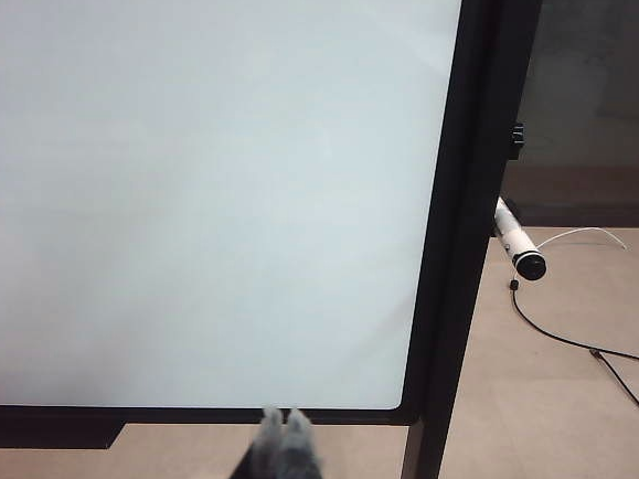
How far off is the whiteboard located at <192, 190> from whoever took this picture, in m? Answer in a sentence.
The whiteboard located at <192, 190> has a depth from the camera of 0.314 meters.
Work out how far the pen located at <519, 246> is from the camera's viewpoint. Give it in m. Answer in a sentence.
The camera sees the pen located at <519, 246> at a depth of 0.280 meters.
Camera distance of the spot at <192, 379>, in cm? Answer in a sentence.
In camera coordinates, the spot at <192, 379> has a depth of 38.9 centimeters.
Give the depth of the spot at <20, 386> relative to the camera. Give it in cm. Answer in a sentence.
The camera is separated from the spot at <20, 386> by 39.4 centimeters.
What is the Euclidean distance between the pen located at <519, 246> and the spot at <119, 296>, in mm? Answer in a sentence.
A straight line from the pen located at <519, 246> to the spot at <119, 296> would be 263 millimeters long.
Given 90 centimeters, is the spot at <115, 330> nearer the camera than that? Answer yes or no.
Yes
